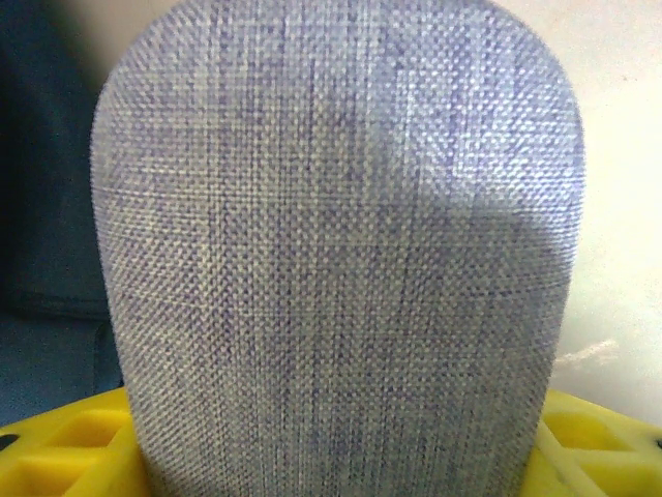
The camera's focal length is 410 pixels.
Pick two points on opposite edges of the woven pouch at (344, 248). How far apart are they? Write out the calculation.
Real size ≈ 6.4 cm
Edges: (99, 248), (575, 248)
Size in the image = 575 − 99 = 476 px
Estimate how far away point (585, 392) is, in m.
0.120
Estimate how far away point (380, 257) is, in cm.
4.9
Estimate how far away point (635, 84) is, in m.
0.099
